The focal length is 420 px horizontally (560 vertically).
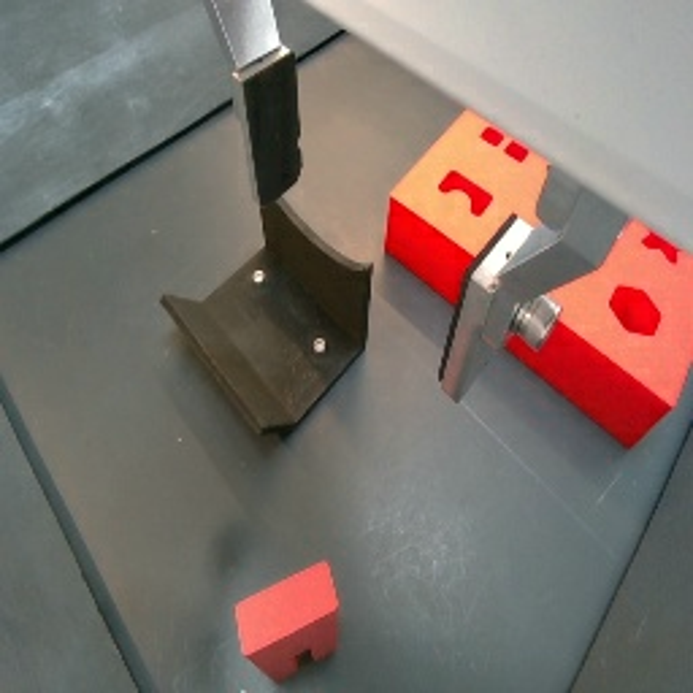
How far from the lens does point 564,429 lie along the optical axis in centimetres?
31.5

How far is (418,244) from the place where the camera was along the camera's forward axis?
0.357m

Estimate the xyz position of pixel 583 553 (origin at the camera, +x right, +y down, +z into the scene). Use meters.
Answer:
(0.162, 0.103, 0.277)

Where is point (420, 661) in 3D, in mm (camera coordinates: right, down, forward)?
(49, 141, 250)

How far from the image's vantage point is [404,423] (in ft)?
1.039

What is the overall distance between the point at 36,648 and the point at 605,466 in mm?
365

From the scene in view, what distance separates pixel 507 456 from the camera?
1.002 ft

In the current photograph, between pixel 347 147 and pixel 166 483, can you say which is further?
pixel 347 147

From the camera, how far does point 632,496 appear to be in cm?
29.3

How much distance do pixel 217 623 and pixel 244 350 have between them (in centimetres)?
14.7

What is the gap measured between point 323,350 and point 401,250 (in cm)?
10.3

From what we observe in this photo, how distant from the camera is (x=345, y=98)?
493mm

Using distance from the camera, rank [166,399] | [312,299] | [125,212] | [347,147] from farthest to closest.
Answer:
[347,147] → [125,212] → [312,299] → [166,399]

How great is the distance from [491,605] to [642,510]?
0.123 metres

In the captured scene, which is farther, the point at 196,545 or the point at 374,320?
the point at 374,320

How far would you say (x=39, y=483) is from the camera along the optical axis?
0.295m

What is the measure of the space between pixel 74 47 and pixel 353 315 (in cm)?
34.9

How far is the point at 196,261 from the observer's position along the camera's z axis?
1.263 ft

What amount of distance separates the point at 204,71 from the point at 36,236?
0.217 m

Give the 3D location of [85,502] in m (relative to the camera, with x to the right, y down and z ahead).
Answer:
(-0.175, 0.081, 0.290)

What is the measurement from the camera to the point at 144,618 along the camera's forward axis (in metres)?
0.259

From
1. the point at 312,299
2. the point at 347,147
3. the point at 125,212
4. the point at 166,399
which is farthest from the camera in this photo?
the point at 347,147

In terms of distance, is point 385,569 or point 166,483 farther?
point 166,483
